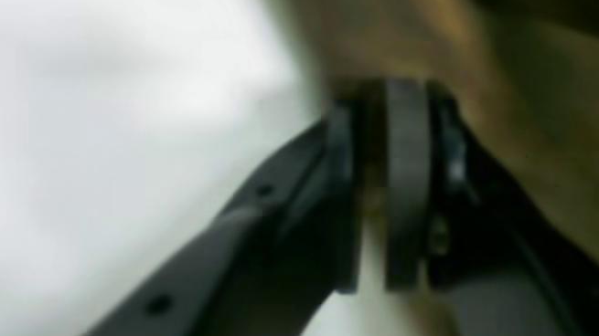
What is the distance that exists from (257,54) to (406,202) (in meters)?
0.083

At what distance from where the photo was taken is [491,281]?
0.249 feet

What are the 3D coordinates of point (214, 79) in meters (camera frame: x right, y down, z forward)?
(-0.025, -0.027, 0.158)

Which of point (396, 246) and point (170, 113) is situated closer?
point (396, 246)

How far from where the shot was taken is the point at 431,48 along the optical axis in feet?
0.445

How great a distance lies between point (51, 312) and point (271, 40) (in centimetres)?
11.0

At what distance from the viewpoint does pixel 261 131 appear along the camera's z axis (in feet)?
0.506

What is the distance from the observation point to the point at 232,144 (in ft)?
0.514

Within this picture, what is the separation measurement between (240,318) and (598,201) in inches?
4.67

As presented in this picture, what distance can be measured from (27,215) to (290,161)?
0.390 feet

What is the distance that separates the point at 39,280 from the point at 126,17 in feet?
0.287

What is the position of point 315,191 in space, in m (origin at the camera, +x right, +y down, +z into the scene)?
(0.003, 0.004, 0.086)

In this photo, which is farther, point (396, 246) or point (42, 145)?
point (42, 145)

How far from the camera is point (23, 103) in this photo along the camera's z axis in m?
0.175

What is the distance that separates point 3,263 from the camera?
179 millimetres

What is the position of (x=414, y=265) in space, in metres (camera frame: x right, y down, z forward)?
(0.022, 0.019, 0.095)

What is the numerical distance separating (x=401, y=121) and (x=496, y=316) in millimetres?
38

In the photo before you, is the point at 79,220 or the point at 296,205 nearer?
the point at 296,205

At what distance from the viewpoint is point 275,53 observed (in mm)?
152

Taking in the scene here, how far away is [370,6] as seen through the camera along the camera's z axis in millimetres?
139

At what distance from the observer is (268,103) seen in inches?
6.05
